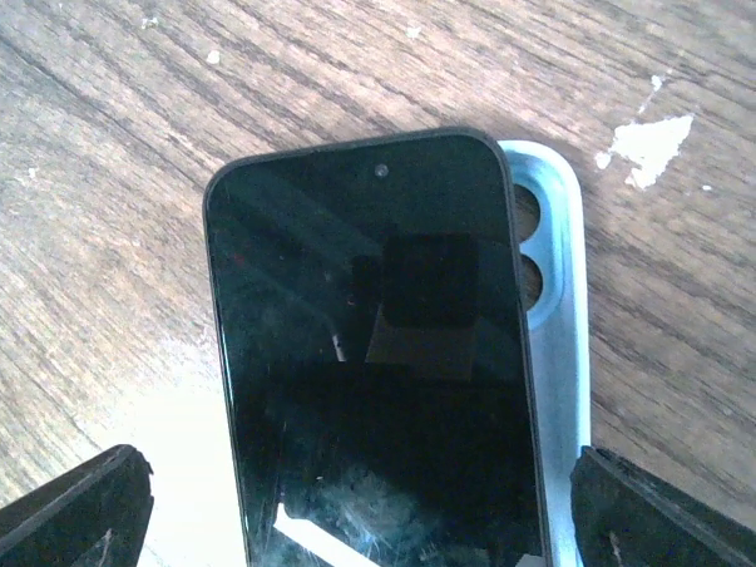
If something struck the light blue case at column 559, row 314 on its right as seen in the photo, would the light blue case at column 559, row 314 move toward the middle or the edge of the frame?

the middle

If this photo were printed as a transparency, would the light blue case at column 559, row 314 appear on the right or left when viewed face-up?

right

